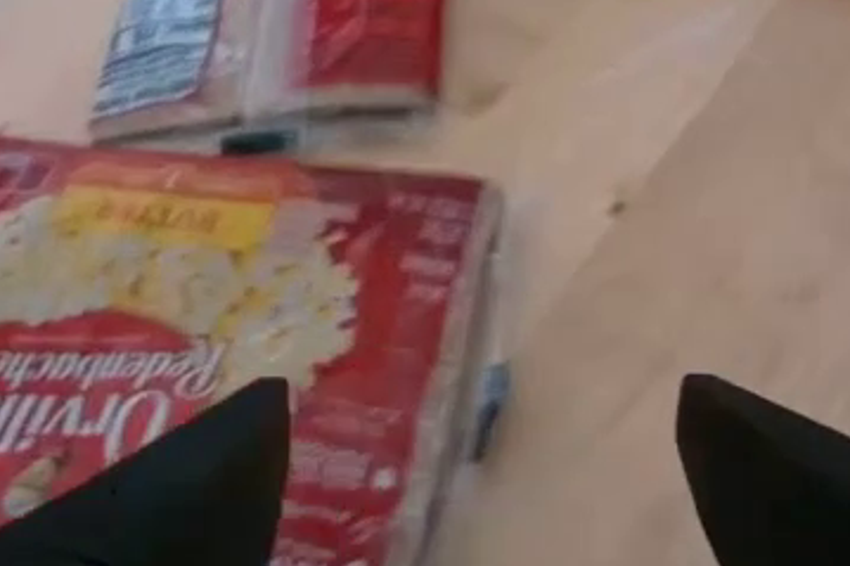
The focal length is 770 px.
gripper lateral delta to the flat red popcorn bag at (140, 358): Left by 0.07 m
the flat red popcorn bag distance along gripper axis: 0.06 m
